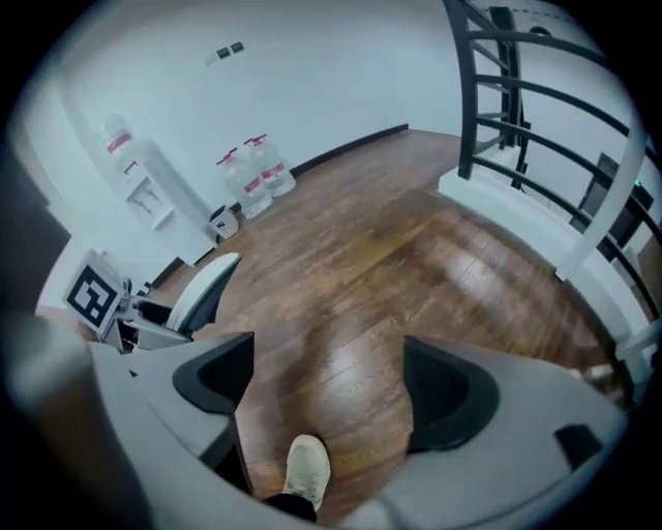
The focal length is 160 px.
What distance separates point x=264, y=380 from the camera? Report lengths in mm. About 435 mm from the camera.
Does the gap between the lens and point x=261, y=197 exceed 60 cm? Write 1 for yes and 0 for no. 1
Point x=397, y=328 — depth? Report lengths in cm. 43.0 cm, roughly.
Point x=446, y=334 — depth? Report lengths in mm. Roughly 369 mm from the viewpoint.
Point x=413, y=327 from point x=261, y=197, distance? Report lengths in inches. 56.2 in or so.
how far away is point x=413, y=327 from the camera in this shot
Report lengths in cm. Approximately 41.8 cm.
